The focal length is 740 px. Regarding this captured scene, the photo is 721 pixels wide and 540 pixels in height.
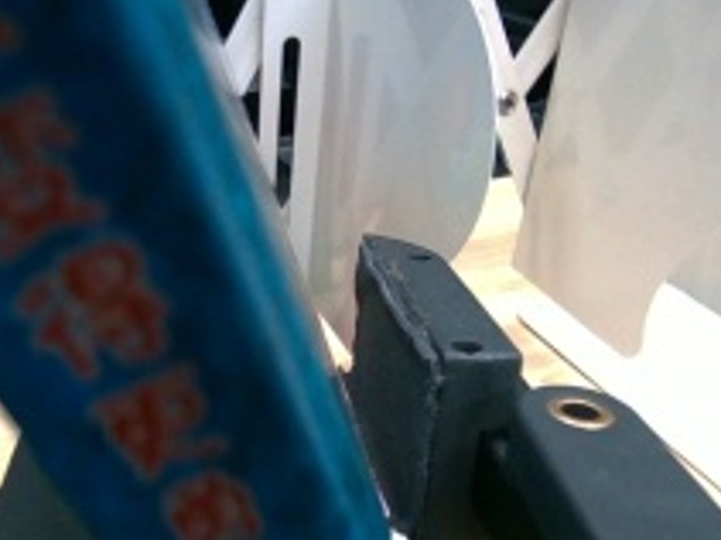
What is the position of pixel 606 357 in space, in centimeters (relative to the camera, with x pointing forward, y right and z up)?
(32.5, 10.0, -3.7)

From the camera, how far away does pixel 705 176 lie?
0.813ft

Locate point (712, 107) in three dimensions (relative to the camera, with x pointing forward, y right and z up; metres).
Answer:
(0.242, 0.102, 0.047)

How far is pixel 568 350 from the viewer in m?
0.33

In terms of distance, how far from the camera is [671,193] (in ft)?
0.85

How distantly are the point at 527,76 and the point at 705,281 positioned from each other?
0.14 metres

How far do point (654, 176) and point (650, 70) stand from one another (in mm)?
34

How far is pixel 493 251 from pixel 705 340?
108mm

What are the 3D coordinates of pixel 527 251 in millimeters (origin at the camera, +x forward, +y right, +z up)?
(338, 70, 7)

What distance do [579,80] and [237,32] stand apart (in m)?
0.13

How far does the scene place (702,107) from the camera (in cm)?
24.5

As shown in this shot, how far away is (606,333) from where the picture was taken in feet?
0.99

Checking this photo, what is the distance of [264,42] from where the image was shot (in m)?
0.25

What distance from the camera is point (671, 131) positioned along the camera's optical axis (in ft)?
0.84

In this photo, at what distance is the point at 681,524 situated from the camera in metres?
0.07

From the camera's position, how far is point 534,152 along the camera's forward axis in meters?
0.32
